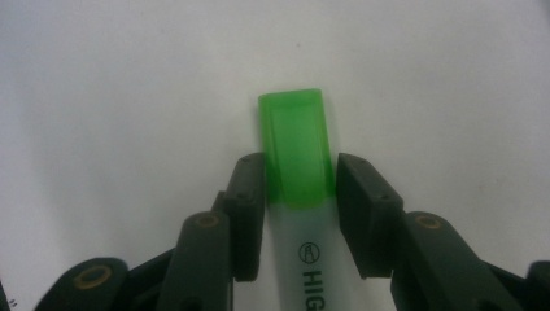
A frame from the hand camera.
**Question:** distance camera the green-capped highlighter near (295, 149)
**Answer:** 0.098 metres

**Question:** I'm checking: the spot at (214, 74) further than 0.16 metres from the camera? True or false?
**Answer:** False

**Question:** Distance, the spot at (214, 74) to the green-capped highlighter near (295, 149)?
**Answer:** 0.048 metres

